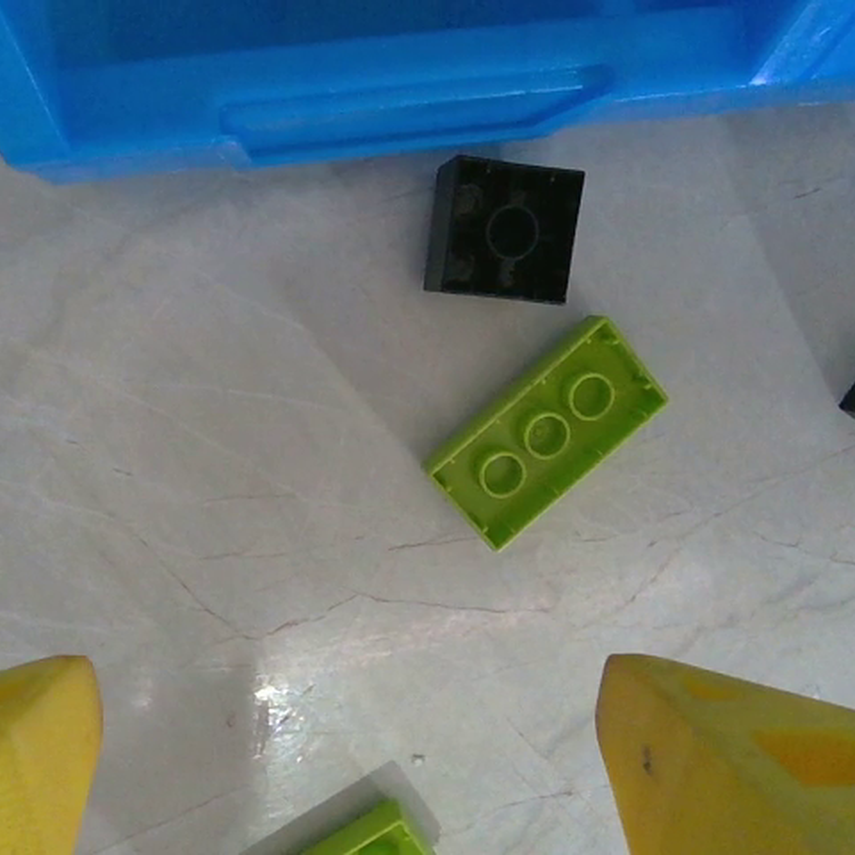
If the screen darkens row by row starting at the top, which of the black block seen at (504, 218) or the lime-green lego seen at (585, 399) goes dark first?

the black block

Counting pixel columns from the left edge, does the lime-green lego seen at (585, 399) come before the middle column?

no

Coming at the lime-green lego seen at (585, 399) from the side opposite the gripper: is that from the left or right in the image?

right

